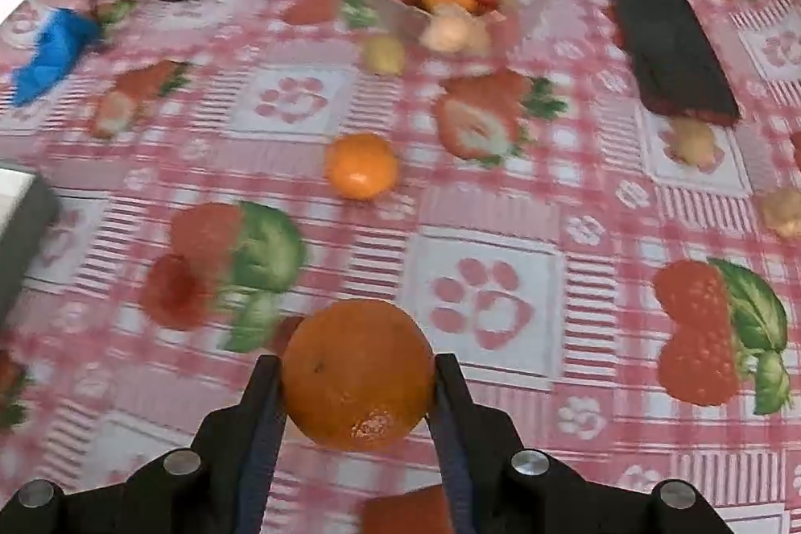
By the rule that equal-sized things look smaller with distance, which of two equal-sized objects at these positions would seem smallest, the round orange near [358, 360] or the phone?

The phone

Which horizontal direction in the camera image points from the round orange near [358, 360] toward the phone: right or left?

Right

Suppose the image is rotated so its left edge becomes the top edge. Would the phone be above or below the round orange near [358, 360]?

Below

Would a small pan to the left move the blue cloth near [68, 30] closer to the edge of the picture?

No

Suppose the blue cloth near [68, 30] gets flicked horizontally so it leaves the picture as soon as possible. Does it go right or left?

Left

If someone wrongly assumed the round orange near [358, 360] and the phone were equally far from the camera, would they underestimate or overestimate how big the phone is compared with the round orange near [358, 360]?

Underestimate

